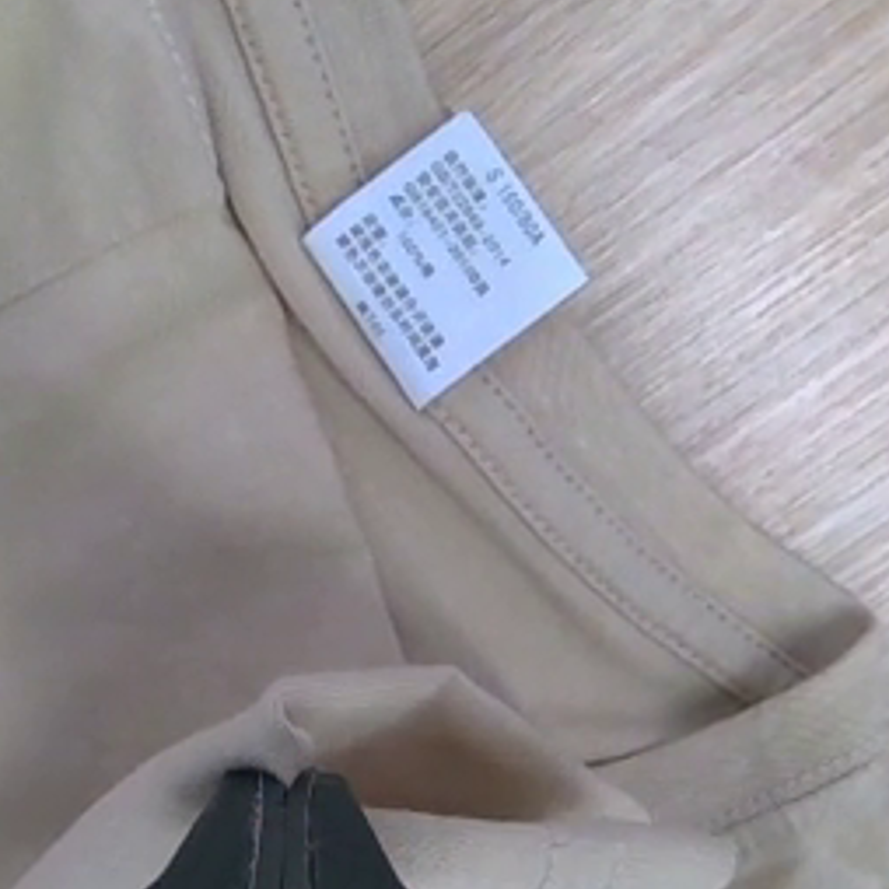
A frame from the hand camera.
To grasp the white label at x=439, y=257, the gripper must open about 3.1cm.
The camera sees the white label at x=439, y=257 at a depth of 19.9cm.
